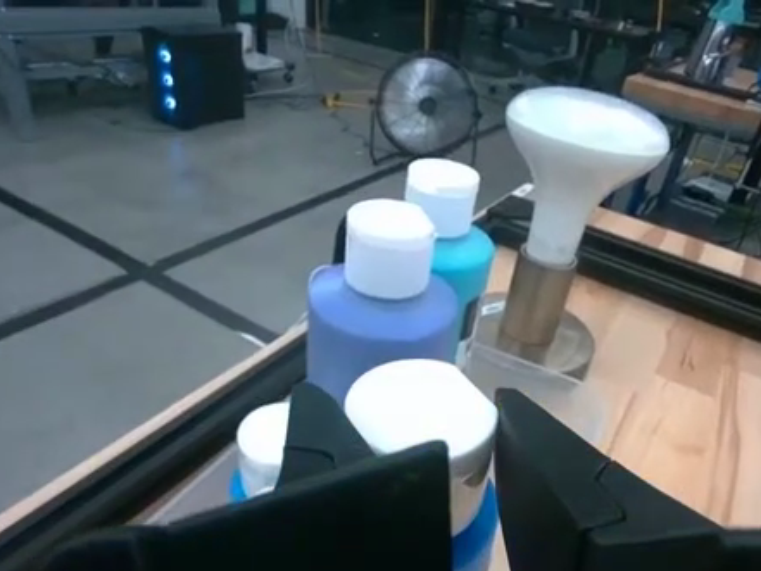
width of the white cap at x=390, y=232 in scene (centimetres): 2.5
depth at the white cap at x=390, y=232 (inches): 6.3
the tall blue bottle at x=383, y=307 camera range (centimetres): 16.9
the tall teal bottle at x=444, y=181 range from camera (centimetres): 20.3
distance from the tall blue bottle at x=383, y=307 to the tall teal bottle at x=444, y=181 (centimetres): 6.0
